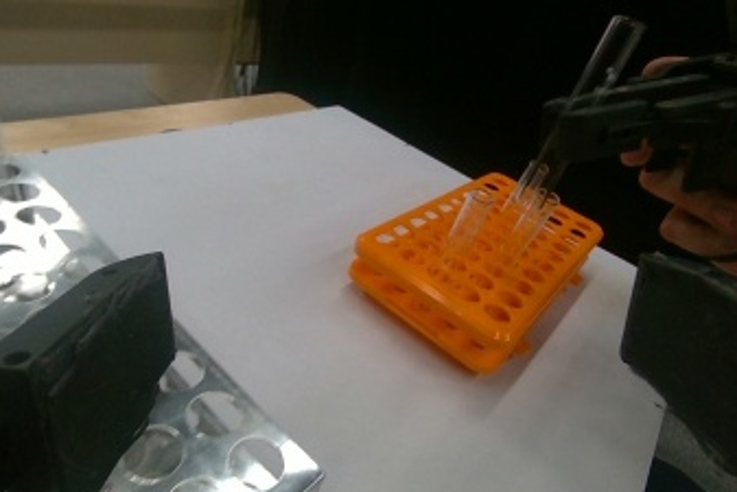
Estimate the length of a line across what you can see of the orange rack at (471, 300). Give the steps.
Real size ≈ 12.3 cm
Opposite edges: (414, 209), (546, 307)
Size in the image = √((546 − 414)² + (307 − 209)²) = 164 px
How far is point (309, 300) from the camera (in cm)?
34.0
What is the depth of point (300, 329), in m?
0.32
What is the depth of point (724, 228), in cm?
24.8
